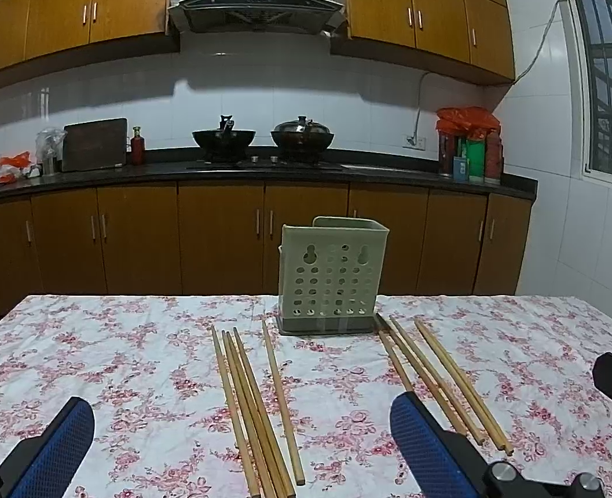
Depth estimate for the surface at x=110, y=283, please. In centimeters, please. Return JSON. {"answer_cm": 153.6}
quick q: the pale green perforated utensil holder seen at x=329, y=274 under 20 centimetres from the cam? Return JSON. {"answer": false}
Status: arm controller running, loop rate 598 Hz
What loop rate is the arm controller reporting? 598 Hz
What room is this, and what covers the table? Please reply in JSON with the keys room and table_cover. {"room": "kitchen", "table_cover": "white cloth with a pink and red floral pattern"}
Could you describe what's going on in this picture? A robot's gripper reaches over a table where slim wooden sticks, which look like chopsticks, lie on either side of a pale green holder with holes in it. Behind the table is a kitchen with brown cabinets, a dark counter, two pans on the stove and a range hood above. A window with bars is at the right edge.
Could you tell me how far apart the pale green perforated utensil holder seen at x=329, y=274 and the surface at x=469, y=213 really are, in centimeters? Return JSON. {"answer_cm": 158.7}
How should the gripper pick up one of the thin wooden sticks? Close the fingers gently across the stick near its middle, keeping clear of the sticks beside it.
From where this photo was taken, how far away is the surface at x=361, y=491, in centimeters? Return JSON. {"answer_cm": 22.9}
